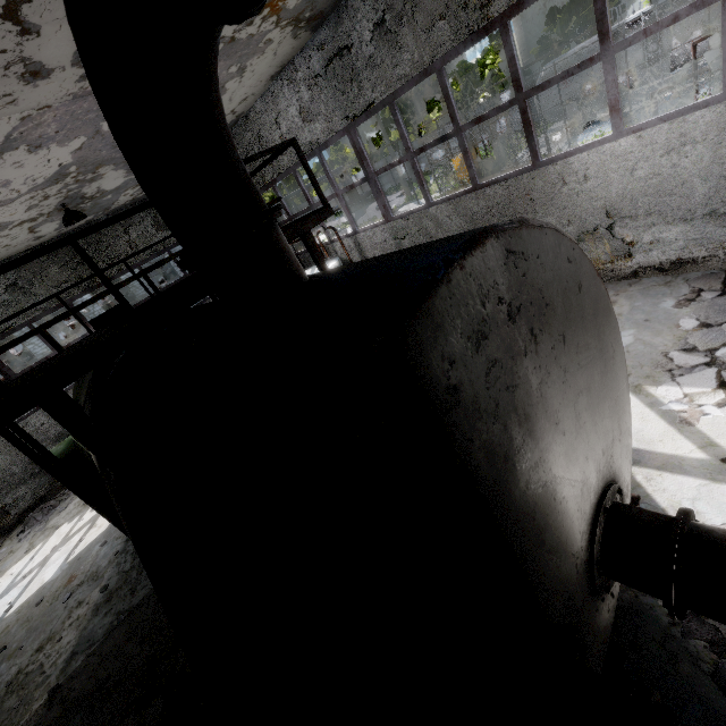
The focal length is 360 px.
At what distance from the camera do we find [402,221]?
9.68m

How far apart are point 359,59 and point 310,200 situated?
4179 mm

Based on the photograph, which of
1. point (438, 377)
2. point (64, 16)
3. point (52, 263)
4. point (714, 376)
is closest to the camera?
point (438, 377)

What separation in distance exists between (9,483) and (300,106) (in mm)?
14495

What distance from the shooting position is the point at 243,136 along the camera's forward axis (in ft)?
37.1

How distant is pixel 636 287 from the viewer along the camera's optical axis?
22.7 feet

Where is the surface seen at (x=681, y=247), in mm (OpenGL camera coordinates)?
(5609, 2030, -6398)

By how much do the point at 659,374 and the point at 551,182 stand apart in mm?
4136

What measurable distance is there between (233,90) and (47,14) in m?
5.42

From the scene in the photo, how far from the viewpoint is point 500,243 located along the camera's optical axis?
5.47ft

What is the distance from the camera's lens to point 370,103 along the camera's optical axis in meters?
8.18

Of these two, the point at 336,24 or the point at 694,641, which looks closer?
the point at 694,641

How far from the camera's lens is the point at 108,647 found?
5.73 meters

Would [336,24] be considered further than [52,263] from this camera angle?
No

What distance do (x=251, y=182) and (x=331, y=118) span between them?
850 cm

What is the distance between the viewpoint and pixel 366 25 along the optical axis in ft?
23.7

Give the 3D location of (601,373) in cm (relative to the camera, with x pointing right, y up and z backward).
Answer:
(178, -8, -270)

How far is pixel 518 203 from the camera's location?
7586 mm

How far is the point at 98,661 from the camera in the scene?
5.59 m

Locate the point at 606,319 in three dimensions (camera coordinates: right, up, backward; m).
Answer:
(1.83, 0.33, -2.73)

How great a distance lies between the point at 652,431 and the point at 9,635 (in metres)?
11.8

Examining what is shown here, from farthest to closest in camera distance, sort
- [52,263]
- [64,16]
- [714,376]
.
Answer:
[52,263]
[714,376]
[64,16]
